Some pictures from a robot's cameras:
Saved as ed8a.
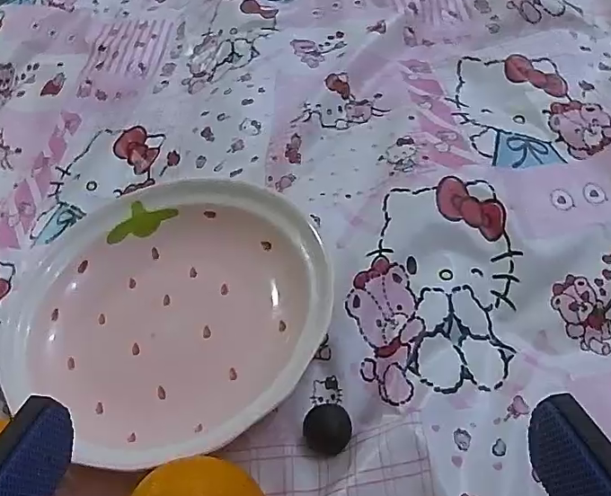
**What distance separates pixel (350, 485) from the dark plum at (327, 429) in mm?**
About 29 millimetres

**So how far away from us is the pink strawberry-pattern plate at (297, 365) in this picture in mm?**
About 253 millimetres

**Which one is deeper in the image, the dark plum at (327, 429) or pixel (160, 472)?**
The dark plum at (327, 429)

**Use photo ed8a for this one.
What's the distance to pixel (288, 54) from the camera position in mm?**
About 475 millimetres

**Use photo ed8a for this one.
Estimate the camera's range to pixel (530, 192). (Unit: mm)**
About 314 millimetres

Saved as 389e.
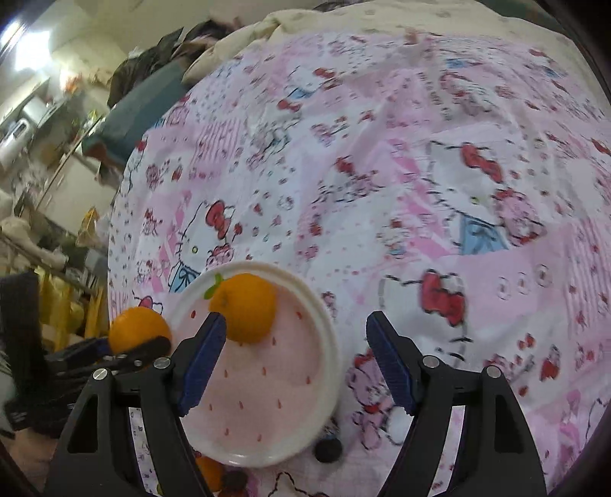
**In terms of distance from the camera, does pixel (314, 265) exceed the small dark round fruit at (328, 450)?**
Yes

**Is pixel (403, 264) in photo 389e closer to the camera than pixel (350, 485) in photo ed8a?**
Yes

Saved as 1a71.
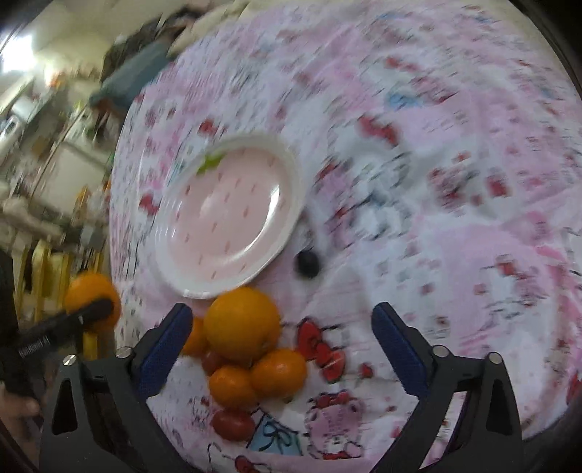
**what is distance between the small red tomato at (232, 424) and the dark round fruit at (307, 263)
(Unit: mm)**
About 152 millimetres

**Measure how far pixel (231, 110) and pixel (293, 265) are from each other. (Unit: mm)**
About 278 millimetres

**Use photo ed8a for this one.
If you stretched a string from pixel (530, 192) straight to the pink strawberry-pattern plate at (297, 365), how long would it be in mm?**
About 175 millimetres

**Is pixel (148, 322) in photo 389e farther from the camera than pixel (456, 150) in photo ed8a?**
No

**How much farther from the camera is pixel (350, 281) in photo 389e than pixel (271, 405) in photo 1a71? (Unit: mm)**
46 millimetres

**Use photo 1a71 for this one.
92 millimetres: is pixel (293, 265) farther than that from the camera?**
Yes

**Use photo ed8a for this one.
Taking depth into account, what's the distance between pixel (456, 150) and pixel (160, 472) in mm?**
About 260 millimetres

